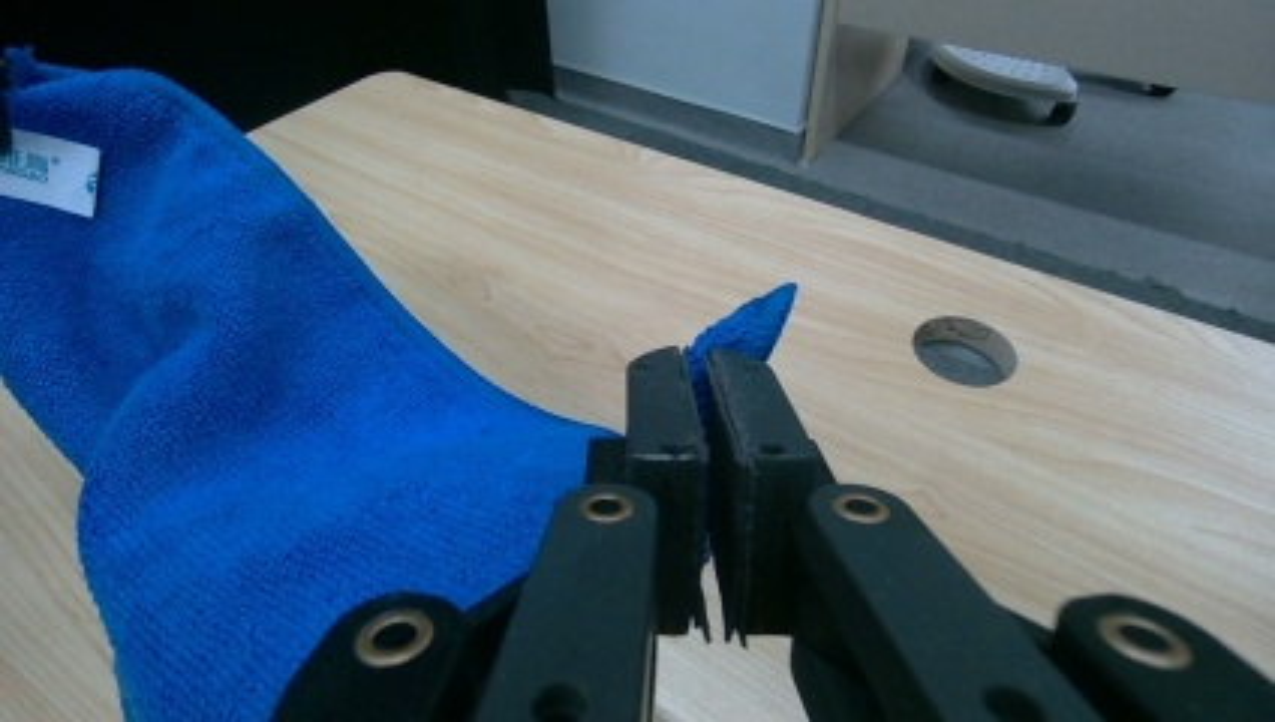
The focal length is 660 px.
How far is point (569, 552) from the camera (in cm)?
6.1
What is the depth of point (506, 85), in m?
1.738
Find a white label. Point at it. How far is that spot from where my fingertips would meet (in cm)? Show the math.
Where the fingertips would meet: at (687, 398), depth ~ 11.2 cm
White label: at (49, 163), depth ~ 18.0 cm
Ahead = object depth - fingertip depth = 18.0 - 11.2 = 6.8 cm
Right of the fingertips ~ -17.1 cm
Down from the fingertips ~ -6.1 cm
Distance = sqrt(ahead**2 + right**2 + down**2) = sqrt(6.8**2 + (-17.1)**2 + (-6.1)**2) = 19.4 cm
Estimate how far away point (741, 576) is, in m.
0.077
